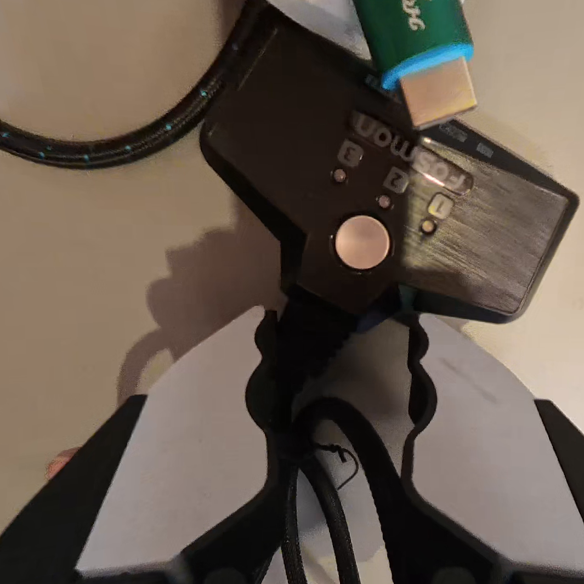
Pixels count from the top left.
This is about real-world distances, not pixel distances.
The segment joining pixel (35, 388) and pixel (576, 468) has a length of 0.187 m.
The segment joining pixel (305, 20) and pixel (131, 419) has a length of 0.094 m.
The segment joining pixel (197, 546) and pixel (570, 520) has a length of 0.056 m.
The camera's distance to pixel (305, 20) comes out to 0.107 m.
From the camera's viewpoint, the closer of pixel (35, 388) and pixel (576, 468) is pixel (576, 468).
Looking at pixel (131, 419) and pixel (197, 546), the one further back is pixel (131, 419).
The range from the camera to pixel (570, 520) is 0.059 m.
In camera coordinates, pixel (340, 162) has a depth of 0.118 m.
